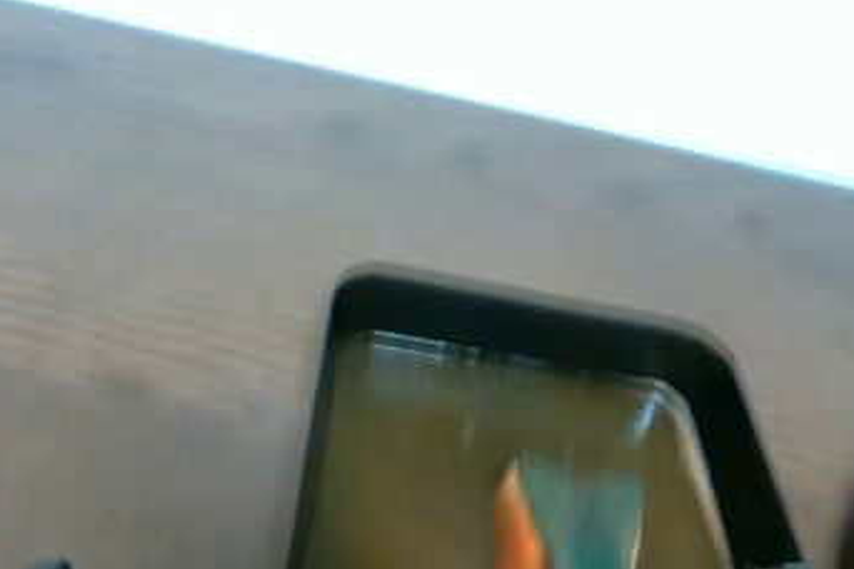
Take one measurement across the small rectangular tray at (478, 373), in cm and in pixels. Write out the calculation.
Real span ≈ 18.4 cm
Edges: (299, 513), (786, 561)
Apparent span = √((786 - 299)² + (561 - 513)²) = 489 px
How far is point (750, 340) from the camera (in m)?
0.455
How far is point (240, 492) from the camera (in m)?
0.310
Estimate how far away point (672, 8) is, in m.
0.565
